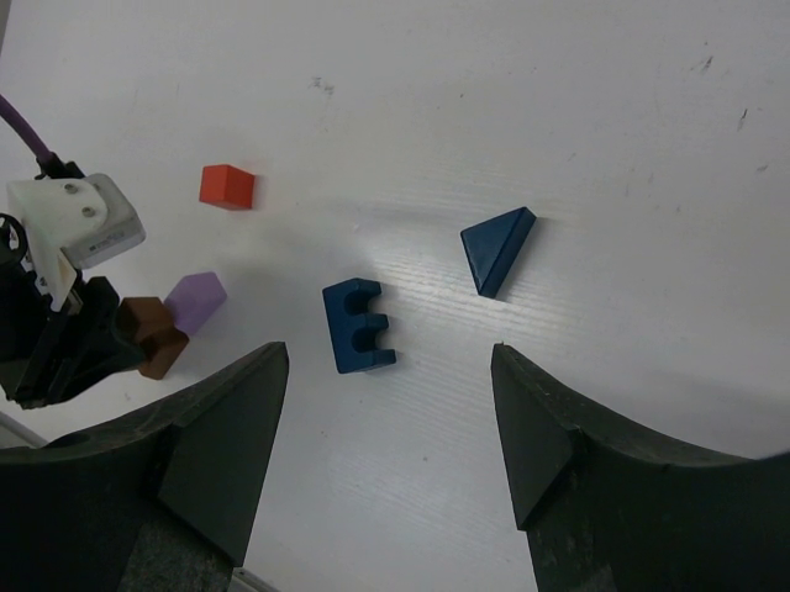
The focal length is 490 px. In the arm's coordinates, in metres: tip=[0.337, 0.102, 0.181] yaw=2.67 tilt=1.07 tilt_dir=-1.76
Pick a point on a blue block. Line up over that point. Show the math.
Blue block: pixel (354, 327)
Where the gripper would land: (521, 356)
Error right in the image: about -0.099 m
Error up in the image: about 0.019 m
Image right, in the arm's axes = (cos(yaw), sin(yaw)) = (cos(2.67), sin(2.67)) = (-0.891, 0.454)
Image up, in the arm's axes = (-sin(yaw), cos(yaw)) = (-0.454, -0.891)
Move = error right * image right + error up * image up = -0.099 * (-0.891, 0.454) + 0.019 * (-0.454, -0.891) = (0.080, -0.062) m
Goal = tip + move = (0.337, 0.102) + (0.080, -0.062) = (0.417, 0.040) m
Length of the move = sqrt(0.080^2 + (-0.062)^2) = 0.101 m
Lined up before moving (within 0.02 m)? 0.101 >= 0.02, so no
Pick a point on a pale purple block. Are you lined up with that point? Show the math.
Pale purple block: pixel (199, 295)
Where the gripper would land: (521, 356)
Error right in the image: about -0.256 m
Error up in the image: about 0.049 m
Image right, in the arm's axes = (cos(yaw), sin(yaw)) = (cos(2.67), sin(2.67)) = (-0.891, 0.454)
Image up, in the arm's axes = (-sin(yaw), cos(yaw)) = (-0.454, -0.891)
Move = error right * image right + error up * image up = -0.256 * (-0.891, 0.454) + 0.049 * (-0.454, -0.891) = (0.206, -0.160) m
Goal = tip + move = (0.337, 0.102) + (0.206, -0.160) = (0.543, -0.058) m
Length of the move = sqrt(0.206^2 + (-0.160)^2) = 0.261 m
Lined up (within 0.02 m)? 0.261 >= 0.02, so no
